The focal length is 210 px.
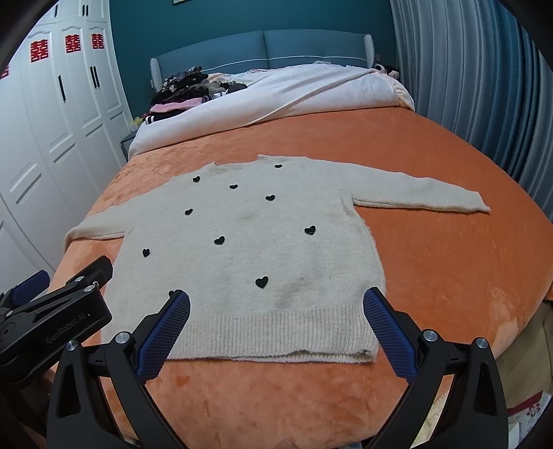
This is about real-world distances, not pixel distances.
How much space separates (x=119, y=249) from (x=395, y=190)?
2.120 feet

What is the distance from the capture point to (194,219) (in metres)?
0.42

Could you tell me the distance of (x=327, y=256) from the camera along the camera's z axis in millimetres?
321

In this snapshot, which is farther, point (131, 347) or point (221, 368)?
point (221, 368)

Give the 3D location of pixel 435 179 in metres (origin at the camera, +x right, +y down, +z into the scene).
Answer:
(0.447, -0.151, 0.471)

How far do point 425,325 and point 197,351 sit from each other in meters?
0.31

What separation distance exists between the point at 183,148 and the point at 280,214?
66.1cm

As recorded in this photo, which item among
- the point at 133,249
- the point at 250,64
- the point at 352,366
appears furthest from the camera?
the point at 250,64

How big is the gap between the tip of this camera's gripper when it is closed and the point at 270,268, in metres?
0.19

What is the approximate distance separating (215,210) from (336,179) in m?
0.28

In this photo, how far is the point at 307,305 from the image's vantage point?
0.27 m

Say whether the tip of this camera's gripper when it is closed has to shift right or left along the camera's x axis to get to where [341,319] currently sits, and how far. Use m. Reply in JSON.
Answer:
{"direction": "right", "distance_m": 0.079}

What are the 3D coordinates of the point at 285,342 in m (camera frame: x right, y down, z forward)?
(0.009, 0.133, 0.234)

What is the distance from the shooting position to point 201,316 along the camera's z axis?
0.27m

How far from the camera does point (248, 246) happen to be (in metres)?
0.35

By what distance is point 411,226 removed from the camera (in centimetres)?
35.4

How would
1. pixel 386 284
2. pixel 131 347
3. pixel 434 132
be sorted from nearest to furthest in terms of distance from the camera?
1. pixel 131 347
2. pixel 386 284
3. pixel 434 132

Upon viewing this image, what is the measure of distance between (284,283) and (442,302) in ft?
0.81

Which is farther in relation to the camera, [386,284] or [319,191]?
[319,191]

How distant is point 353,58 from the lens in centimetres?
132.1

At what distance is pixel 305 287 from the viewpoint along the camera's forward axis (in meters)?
0.29

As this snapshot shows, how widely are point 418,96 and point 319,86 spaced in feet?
4.14

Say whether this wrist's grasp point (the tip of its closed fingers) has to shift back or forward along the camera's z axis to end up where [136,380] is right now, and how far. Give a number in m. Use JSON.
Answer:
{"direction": "back", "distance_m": 0.084}

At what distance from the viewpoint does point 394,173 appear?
475mm

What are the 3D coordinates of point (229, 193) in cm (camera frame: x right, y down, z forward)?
(-11.1, -8.8, 47.4)

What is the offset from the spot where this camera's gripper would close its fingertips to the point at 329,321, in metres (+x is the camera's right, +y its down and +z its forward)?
(0.063, 0.074, 0.116)

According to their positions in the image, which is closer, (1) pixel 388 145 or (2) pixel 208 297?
(2) pixel 208 297
